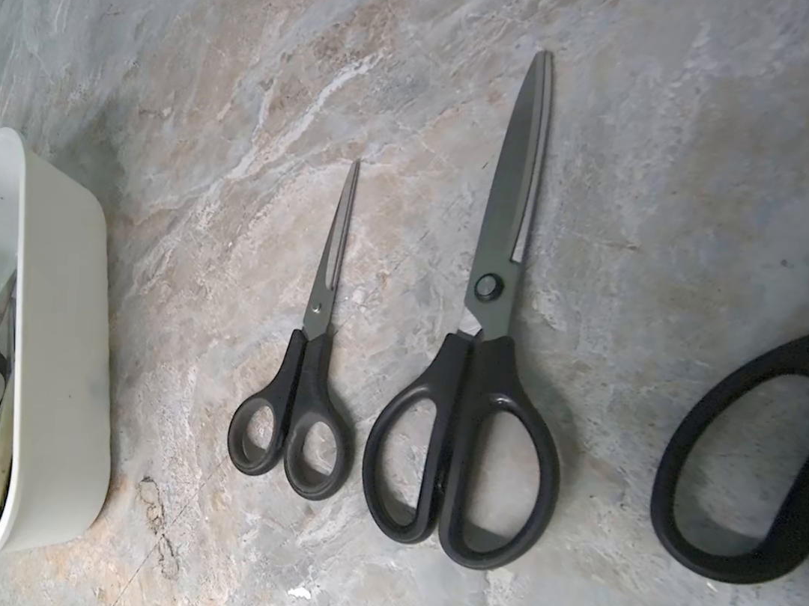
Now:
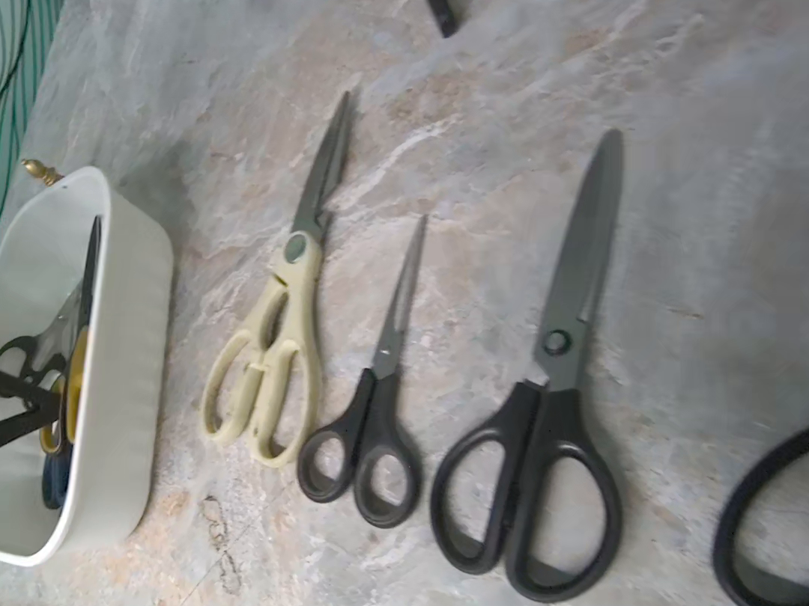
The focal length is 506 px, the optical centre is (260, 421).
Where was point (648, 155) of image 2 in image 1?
[581, 76]
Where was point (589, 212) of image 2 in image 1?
[520, 143]
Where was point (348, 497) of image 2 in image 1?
[280, 470]
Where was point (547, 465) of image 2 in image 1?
[481, 422]
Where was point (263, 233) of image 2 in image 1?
[192, 192]
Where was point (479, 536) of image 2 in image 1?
[413, 502]
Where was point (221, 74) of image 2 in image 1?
[147, 24]
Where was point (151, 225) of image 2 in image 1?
[80, 195]
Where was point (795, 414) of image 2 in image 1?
[736, 349]
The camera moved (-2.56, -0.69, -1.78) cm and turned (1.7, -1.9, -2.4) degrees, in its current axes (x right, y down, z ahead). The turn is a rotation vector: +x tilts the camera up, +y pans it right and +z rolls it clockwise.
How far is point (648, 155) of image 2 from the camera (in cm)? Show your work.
In image 1: (581, 76)
Lens distortion: small, but non-square pixels can throw off triangulation
Depth by eye: about 18.7 cm
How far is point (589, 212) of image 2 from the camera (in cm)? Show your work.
In image 1: (520, 143)
Lens distortion: small, but non-square pixels can throw off triangulation
Depth by eye: about 19.4 cm
